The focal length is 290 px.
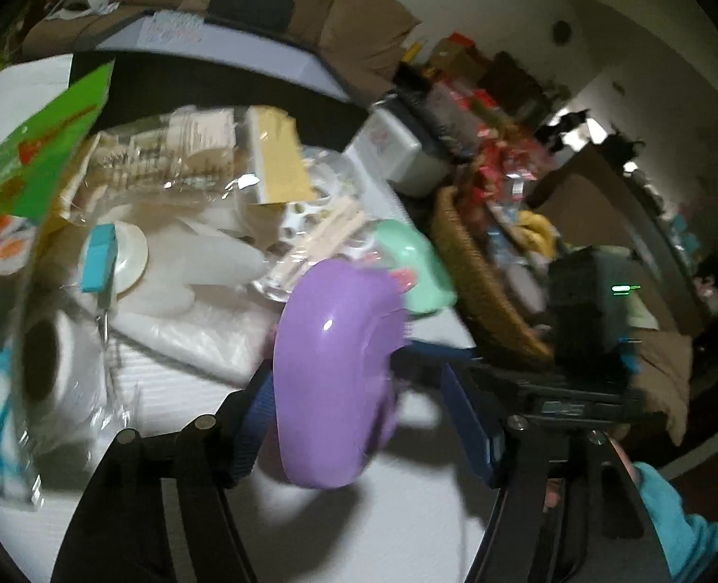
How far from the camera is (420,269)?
14.46 inches

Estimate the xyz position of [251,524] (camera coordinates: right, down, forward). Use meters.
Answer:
(-0.064, 0.140, 0.126)

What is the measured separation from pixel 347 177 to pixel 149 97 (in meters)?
0.217

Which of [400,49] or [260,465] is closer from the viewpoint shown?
[260,465]

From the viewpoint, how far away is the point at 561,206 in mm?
1309

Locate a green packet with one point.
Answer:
(41,158)

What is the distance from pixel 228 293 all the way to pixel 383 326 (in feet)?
0.296

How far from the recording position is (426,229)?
1.468ft

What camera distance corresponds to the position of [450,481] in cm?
21.6

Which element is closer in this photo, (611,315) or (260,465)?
(611,315)

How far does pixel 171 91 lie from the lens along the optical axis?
0.168 meters

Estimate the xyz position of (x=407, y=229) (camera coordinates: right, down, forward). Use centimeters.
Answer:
(6.3, -8.1, 37.6)

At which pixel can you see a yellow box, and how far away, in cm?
[279,158], 14.3 cm

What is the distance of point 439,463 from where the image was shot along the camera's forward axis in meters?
0.222

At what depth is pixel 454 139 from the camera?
41.6cm

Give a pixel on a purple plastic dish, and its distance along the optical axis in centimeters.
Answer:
(336, 376), 10.6 centimeters

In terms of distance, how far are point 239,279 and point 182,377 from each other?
7.9cm

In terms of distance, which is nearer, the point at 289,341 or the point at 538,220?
the point at 289,341

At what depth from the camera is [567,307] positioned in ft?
0.527

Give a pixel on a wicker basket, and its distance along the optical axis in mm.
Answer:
(473, 277), 322 mm

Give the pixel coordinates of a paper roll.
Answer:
[55, 362]

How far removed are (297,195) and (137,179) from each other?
0.371ft
